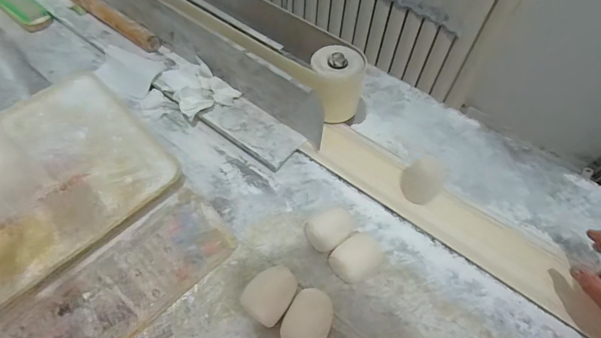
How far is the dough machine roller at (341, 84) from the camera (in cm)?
57.6
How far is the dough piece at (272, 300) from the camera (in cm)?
43.4
